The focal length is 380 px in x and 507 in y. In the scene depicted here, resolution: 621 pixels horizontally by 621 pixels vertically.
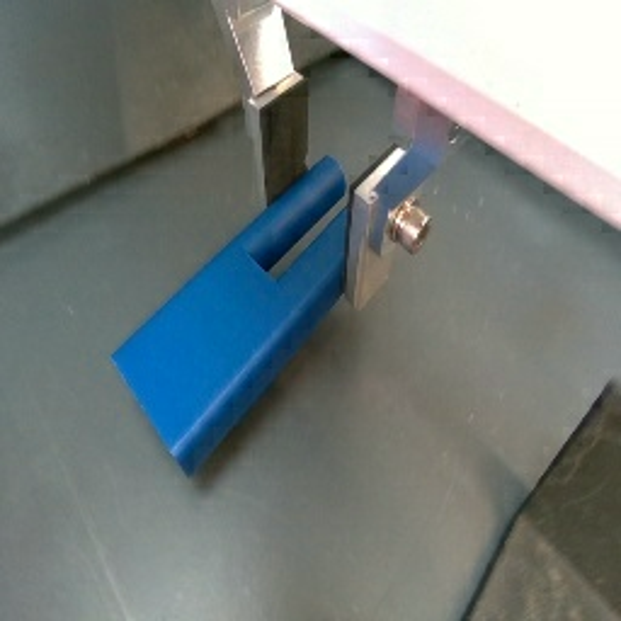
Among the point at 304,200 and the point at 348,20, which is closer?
the point at 348,20

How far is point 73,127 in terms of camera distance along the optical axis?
182mm

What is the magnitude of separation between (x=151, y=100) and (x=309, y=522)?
17.7 cm

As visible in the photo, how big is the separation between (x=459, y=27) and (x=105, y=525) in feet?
0.445

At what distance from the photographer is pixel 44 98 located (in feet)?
0.574

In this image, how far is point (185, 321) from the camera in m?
0.120

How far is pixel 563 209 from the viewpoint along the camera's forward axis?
0.668ft

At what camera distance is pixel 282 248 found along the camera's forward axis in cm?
14.4

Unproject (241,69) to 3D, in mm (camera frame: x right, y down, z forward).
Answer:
(-20, -59, 122)

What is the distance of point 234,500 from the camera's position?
0.123m

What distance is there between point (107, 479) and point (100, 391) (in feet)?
0.088

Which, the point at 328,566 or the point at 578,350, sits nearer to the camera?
the point at 328,566

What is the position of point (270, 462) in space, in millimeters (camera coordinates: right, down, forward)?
(-11, 39, 130)

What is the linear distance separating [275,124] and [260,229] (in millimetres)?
28

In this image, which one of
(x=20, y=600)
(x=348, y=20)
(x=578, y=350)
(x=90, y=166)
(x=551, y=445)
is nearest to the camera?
(x=348, y=20)

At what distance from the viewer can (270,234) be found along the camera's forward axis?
0.140m

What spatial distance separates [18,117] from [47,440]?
115 mm

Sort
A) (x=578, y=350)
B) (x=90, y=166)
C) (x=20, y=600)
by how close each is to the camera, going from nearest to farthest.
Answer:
(x=20, y=600) < (x=578, y=350) < (x=90, y=166)

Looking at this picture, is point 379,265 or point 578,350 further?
point 578,350

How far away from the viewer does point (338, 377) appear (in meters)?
0.148

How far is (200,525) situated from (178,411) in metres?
0.032

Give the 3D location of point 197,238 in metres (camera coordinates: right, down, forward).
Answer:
(-0.050, -0.026, 0.181)

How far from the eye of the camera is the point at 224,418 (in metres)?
0.109
